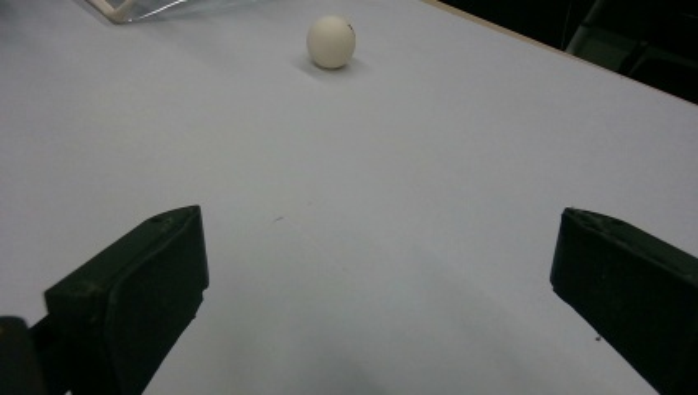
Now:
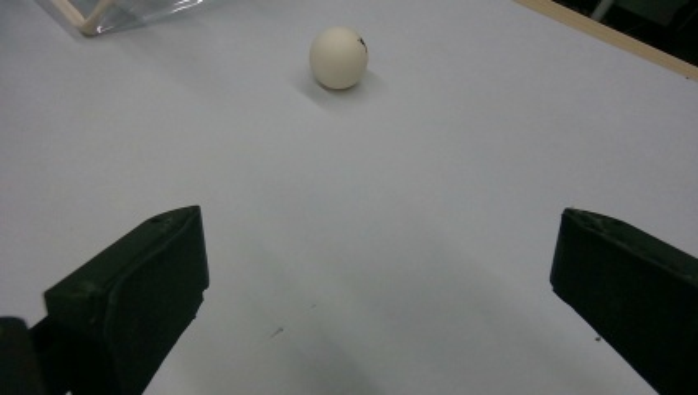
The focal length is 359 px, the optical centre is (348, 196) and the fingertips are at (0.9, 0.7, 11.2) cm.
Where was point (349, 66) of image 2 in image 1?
[340, 48]
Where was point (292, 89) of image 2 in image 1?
[292, 68]
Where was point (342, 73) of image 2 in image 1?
[334, 54]
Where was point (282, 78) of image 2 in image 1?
[283, 58]
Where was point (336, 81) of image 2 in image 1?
[329, 61]
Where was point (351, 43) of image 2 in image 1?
[342, 28]
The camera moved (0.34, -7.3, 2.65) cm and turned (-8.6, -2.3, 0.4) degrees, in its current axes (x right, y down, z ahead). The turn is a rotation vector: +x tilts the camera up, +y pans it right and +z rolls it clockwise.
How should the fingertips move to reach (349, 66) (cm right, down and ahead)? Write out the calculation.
In image 1: (340, 48)
Lens distortion: small
Without the rotation = (340, 48) rotated by (8.6, 2.3, -0.4) degrees = (353, -20)
Disparity in y = -20 - 66 = -86 px
Pixels from centre = -20 - 196 = -216 px
Depth = (focal length * move down - pixels from centre * move ahead) / disparity = (359 * (-7.3) - (-216) * 2.65) / (-86) = (-2620.7 - (-572.4)) / (-86) = -2048.3 / (-86) = 23.8 cm
Right of the camera = (x - centre x) * depth / focal length = (349 - 348) * 23.8 / 359 = 0.1 cm
Down from the camera = (y - centre y) * depth / focal length = (66 - 196) * 23.8 / 359 = -8.6 cm
From the fingertips = (right, down, depth) - fingertips = (0.1, -8.6, 23.8) - (0.9, 0.7, 11.2) = (-0.8, -9.3, 12.6) cm
Would the fingertips close on that exact spot? no
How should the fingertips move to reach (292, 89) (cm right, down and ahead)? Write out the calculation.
In image 1: (292, 68)
Lens distortion: small
Without the rotation = (292, 68) rotated by (8.6, 2.3, -0.4) degrees = (302, 5)
Disparity in y = 5 - 89 = -84 px
Pixels from centre = 5 - 196 = -191 px
Depth = (focal length * move down - pixels from centre * move ahead) / disparity = (359 * (-7.3) - (-191) * 2.65) / (-84) = (-2620.7 - (-506.15)) / (-84) = -2114.55 / (-84) = 25.2 cm
Right of the camera = (x - centre x) * depth / focal length = (292 - 348) * 25.2 / 359 = -3.9 cm
Down from the camera = (y - centre y) * depth / focal length = (89 - 196) * 25.2 / 359 = -7.5 cm
From the fingertips = (right, down, depth) - fingertips = (-3.9, -7.5, 25.2) - (0.9, 0.7, 11.2) = (-4.8, -8.2, 14.0) cm
Would the fingertips close on that exact spot? no
